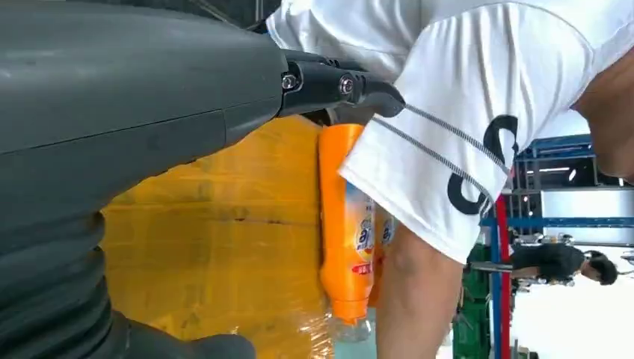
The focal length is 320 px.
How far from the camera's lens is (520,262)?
9.706ft

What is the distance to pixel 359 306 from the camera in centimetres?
43.3

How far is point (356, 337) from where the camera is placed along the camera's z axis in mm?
458
